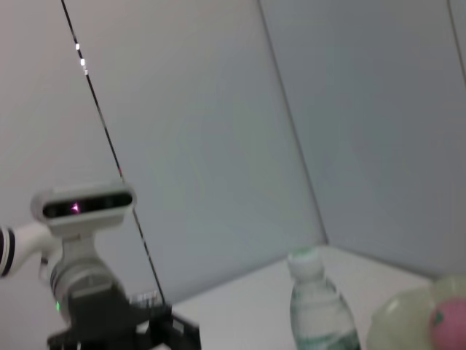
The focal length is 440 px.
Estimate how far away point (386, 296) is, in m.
0.657
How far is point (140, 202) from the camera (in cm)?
84.2
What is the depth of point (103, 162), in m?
0.811
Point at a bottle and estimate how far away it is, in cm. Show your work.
Pixel: (317, 307)
Edges: (290, 311), (343, 297)
Apparent size = √((343 - 290)² + (311 - 297)²) = 55 px
True size ≈ 5.1 cm
Distance = focal length × true size / apparent size = 440 × 5.1 / 55 = 40.8 cm
